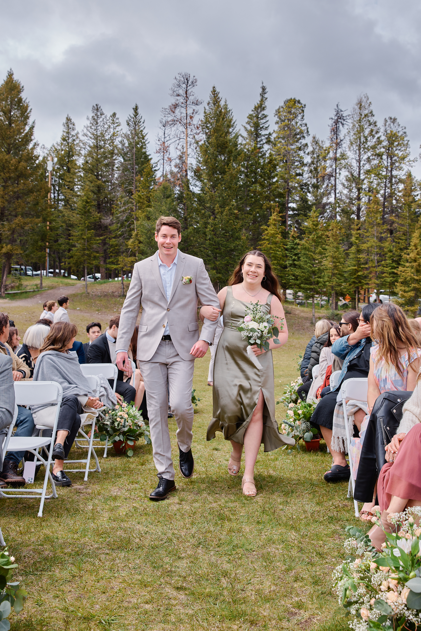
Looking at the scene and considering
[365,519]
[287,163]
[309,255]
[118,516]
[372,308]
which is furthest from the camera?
[287,163]

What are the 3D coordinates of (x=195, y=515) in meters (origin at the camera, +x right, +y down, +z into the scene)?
(-0.11, 1.53, 3.76)

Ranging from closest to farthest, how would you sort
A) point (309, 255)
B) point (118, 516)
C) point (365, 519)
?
point (365, 519)
point (118, 516)
point (309, 255)

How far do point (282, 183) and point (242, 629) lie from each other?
40.8m

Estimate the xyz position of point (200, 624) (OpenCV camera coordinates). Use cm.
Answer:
(-5, 146, 233)

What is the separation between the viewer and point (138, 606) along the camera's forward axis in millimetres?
2490

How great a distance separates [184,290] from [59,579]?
95.9 inches

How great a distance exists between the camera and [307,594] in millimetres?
2607

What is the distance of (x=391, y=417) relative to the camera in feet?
9.56

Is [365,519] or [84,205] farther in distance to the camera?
[84,205]

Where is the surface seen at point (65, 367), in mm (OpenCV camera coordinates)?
(-1505, 543, 5113)

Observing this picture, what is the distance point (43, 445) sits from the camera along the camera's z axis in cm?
396

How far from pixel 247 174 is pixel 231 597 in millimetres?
38758

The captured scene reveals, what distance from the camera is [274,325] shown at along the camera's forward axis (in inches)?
181

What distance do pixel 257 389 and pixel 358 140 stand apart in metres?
41.4

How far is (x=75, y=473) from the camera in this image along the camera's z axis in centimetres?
516

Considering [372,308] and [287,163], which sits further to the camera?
[287,163]

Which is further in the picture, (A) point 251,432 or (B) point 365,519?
(A) point 251,432

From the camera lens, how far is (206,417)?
27.9ft

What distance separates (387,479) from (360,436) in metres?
1.60

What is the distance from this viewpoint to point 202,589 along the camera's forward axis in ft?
8.75

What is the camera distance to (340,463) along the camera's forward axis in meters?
4.80

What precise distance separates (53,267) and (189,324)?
55.3 m
